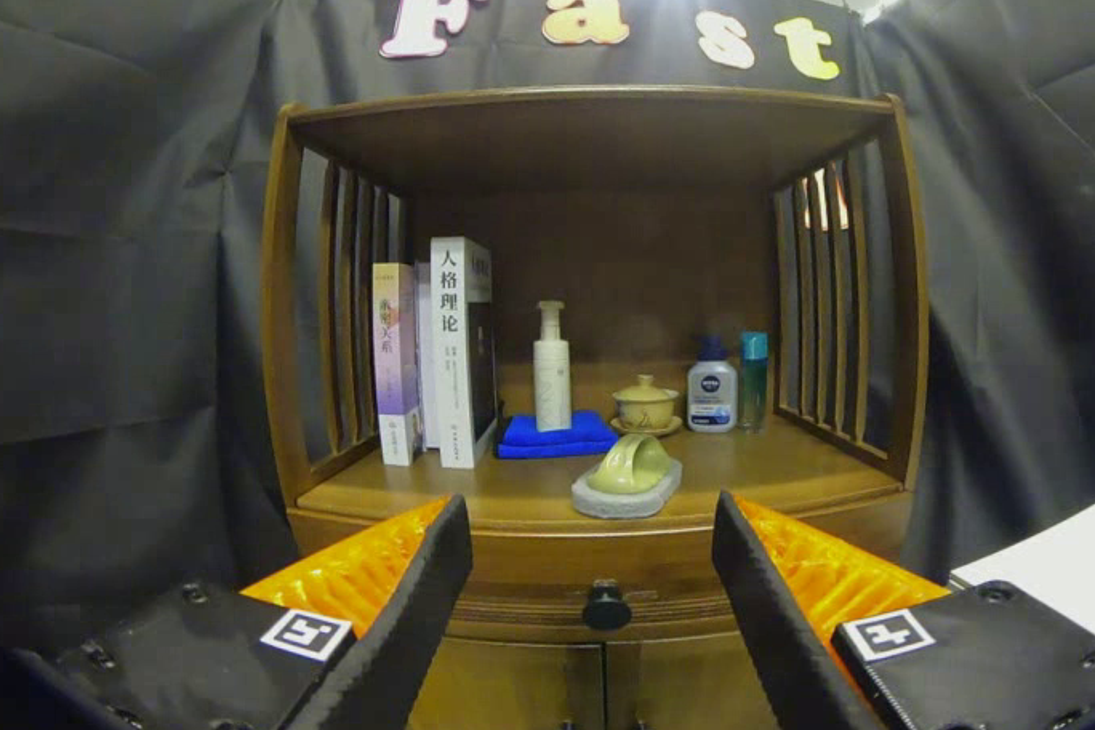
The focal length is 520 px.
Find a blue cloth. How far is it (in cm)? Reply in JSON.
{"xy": [588, 437], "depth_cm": 56.5}
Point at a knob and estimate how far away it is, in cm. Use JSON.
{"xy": [610, 613], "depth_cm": 31.5}
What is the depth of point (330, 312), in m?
0.482
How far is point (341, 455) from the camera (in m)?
0.469
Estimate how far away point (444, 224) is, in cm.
72.4
